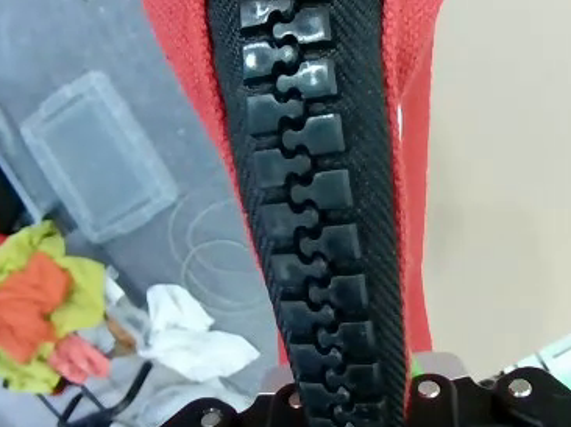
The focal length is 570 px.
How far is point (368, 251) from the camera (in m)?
0.080
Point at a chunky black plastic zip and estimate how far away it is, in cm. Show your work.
Position in the image: (320, 292)
Edges: (260, 214), (353, 202)
Size in the image = √((353 − 260)² + (214 − 202)²) = 94 px
Actual size ≈ 1.3 cm
Depth = focal length × actual size ÷ size in the image = 570 × 1.3 ÷ 94 = 7.9 cm
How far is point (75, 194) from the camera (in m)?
1.411
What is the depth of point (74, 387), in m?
1.541
